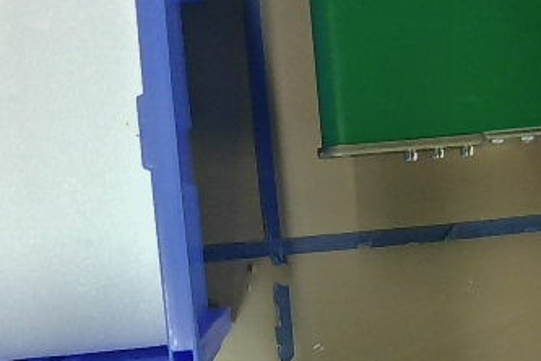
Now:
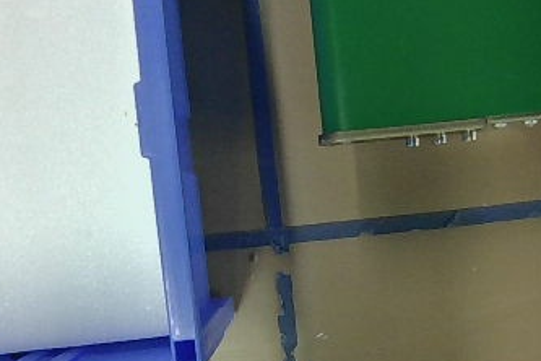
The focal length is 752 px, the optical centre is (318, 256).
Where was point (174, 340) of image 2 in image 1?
[172, 350]
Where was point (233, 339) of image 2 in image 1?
[230, 349]
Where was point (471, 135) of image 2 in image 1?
[469, 151]
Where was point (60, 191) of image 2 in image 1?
[61, 200]
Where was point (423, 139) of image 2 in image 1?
[421, 153]
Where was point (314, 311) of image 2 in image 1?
[311, 322]
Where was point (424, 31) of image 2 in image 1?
[424, 47]
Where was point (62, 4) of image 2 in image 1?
[66, 15]
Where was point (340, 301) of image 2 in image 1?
[337, 313]
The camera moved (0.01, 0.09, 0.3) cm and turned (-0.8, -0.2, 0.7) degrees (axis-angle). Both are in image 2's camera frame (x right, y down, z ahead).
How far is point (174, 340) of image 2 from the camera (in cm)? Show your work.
Same point in image 1: (172, 350)
Lens distortion: small
Corrected for the turn = (172, 350) rotated by (0.8, 0.2, -0.7) degrees = (176, 341)
Disparity in x = 176 - 174 = 2 px, too small to triangulate
Estimated depth ≈ 30.4 cm
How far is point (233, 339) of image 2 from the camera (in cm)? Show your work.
Same point in image 1: (230, 349)
Lens distortion: small
Corrected for the turn = (230, 349) rotated by (0.8, 0.2, -0.7) degrees = (234, 339)
Disparity in x = 234 - 233 = 1 px, too small to triangulate
Estimated depth ≈ 44.0 cm
